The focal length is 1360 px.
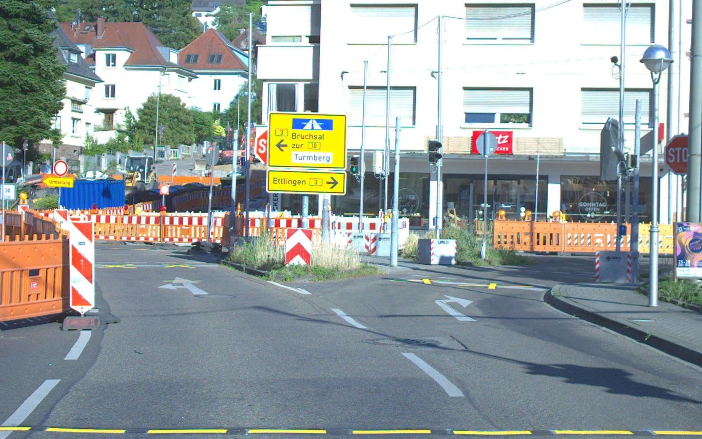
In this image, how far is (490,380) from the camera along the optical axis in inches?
469

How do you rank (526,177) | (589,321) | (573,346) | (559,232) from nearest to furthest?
(573,346), (589,321), (559,232), (526,177)

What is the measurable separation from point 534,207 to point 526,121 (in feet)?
10.2

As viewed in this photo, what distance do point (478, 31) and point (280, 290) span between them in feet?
90.6

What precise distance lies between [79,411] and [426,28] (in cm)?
4074

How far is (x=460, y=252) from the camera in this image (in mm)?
32815

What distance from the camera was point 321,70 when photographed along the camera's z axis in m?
50.5

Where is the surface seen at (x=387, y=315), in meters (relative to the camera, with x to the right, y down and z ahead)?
(0.52, 1.35, 19.19)

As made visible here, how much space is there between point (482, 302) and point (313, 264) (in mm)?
6142

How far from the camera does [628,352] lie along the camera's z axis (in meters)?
14.5

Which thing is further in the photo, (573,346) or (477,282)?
(477,282)

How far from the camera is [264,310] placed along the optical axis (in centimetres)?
1939

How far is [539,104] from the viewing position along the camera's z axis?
159ft

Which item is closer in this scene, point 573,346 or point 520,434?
point 520,434

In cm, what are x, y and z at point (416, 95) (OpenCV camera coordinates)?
(237, -448, 4945)

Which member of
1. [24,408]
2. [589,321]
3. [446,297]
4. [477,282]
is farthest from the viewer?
[477,282]

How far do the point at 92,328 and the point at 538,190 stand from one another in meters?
38.5

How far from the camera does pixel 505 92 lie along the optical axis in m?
48.8

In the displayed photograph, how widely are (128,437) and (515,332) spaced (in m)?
8.31

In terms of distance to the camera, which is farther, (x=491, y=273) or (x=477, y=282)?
(x=491, y=273)

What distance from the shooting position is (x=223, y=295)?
878 inches

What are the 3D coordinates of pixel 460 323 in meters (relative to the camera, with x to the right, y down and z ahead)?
(1.44, 1.35, 17.80)

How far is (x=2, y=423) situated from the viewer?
933cm
